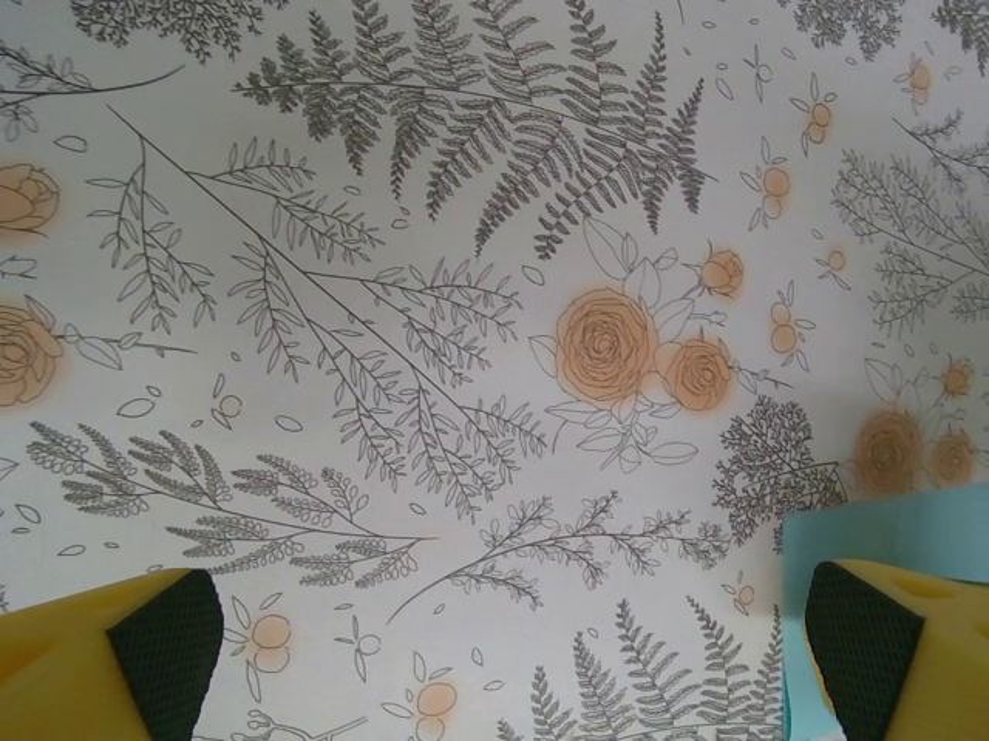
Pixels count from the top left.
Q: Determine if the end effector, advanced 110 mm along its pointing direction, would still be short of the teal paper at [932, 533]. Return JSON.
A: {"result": true}
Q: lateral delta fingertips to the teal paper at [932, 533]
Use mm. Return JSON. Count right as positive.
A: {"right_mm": 194}
